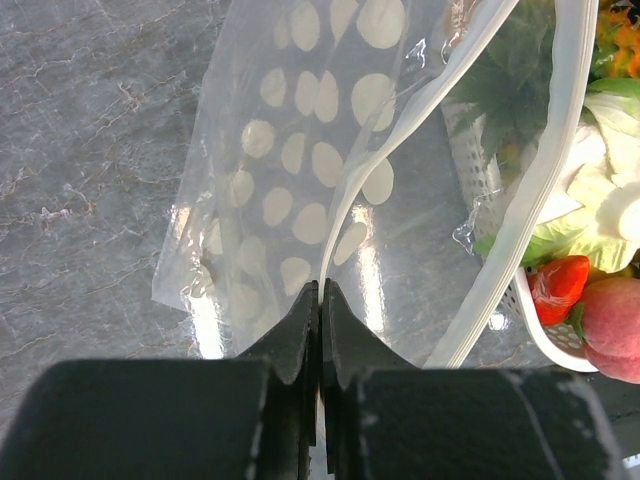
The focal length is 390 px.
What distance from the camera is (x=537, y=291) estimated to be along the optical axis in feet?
0.90

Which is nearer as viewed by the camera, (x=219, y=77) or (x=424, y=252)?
(x=219, y=77)

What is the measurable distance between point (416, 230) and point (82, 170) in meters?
0.28

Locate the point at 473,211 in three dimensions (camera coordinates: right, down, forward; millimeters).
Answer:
(137, -28, 363)

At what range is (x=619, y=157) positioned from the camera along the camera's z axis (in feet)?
0.73

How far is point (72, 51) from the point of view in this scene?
28.8 centimetres

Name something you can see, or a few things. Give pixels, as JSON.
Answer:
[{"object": "zipper", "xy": [540, 191]}, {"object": "zip-top bag", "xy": [301, 150]}]

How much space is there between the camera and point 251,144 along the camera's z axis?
321 millimetres

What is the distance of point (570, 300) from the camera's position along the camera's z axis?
0.832ft

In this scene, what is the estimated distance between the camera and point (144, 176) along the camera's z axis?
30.8cm

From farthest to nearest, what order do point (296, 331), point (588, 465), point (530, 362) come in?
point (530, 362)
point (296, 331)
point (588, 465)

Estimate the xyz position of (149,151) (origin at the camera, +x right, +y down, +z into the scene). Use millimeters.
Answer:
(-139, -71, 307)

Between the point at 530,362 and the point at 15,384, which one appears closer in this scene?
the point at 15,384

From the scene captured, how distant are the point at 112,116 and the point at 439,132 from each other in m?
0.27

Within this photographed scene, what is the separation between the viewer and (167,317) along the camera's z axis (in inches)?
12.74

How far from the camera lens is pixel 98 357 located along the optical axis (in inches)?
12.43

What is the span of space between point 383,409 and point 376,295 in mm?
335

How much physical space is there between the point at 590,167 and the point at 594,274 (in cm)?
10.3
